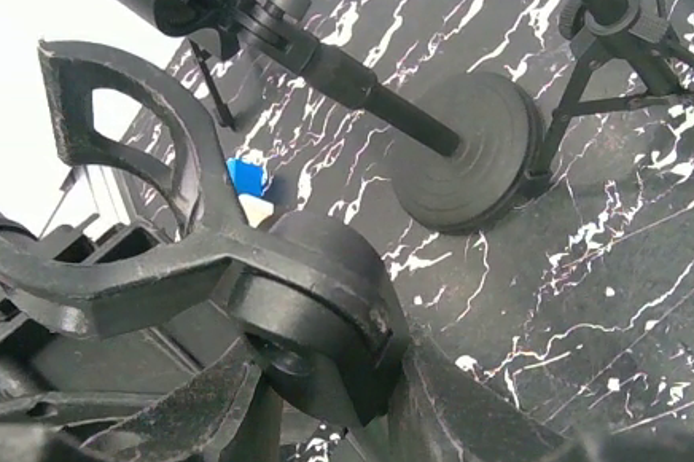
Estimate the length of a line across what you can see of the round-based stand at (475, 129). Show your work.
Actual size ≈ 10.7 cm
Endpoints: (428, 226), (502, 76)
Apparent size = √((502 - 428)² + (226 - 76)²) = 167 px
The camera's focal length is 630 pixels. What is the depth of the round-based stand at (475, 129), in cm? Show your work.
Depth = focal length · actual size / apparent size = 630 · 10.7 / 167 = 40.4 cm
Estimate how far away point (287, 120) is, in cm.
56.2
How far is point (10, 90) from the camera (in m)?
0.73
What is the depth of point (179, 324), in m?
0.20
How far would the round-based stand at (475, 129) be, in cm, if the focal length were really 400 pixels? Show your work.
Depth = focal length · actual size / apparent size = 400 · 10.7 / 167 = 25.6 cm
